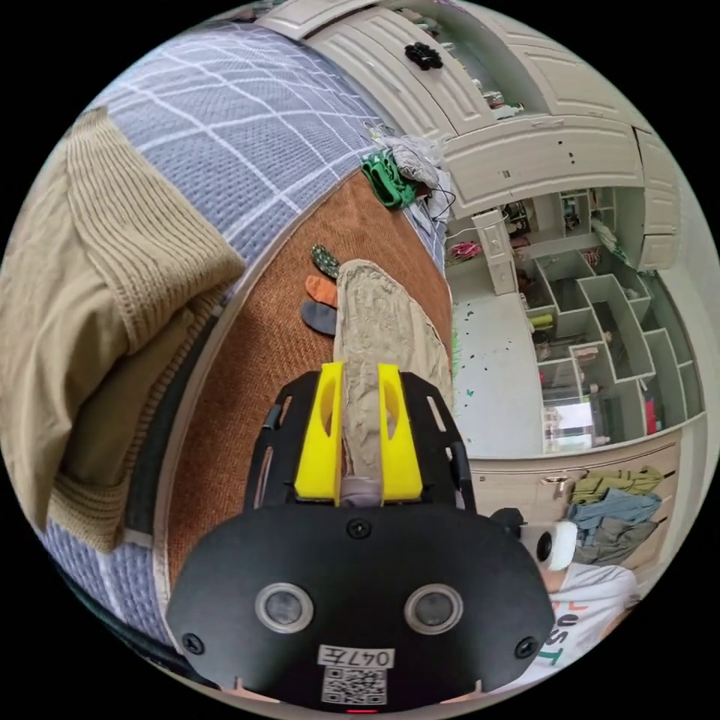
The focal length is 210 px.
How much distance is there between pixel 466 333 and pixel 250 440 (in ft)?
11.595

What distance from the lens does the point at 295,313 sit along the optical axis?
0.411 m

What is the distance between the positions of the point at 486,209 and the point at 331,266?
2649mm

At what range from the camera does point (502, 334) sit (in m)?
2.825

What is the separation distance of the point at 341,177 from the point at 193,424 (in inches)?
36.66

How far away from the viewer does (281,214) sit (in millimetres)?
409

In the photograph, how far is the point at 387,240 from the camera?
2.726 ft

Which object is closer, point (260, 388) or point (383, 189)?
point (260, 388)

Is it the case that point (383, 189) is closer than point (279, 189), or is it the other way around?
point (279, 189)

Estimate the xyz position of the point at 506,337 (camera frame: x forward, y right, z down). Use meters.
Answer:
(2.760, 2.204, -0.446)

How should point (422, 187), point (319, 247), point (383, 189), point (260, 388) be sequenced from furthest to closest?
point (422, 187) > point (383, 189) > point (319, 247) > point (260, 388)

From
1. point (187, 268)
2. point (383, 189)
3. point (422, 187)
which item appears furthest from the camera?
point (422, 187)

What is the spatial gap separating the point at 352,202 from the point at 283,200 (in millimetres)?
357

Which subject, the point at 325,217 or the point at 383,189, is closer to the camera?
the point at 325,217

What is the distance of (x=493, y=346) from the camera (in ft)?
9.343

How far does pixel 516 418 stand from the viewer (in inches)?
88.16

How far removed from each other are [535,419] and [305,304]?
295.6cm

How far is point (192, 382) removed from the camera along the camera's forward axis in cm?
24.0

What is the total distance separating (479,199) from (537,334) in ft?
7.519

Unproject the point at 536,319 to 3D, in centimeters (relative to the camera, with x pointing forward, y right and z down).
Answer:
(272.1, 288.2, -79.1)

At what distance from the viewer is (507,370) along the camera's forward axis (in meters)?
2.585

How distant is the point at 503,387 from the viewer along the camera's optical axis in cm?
252.4

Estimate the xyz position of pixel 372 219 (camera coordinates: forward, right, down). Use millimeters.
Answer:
(756, 43, -615)
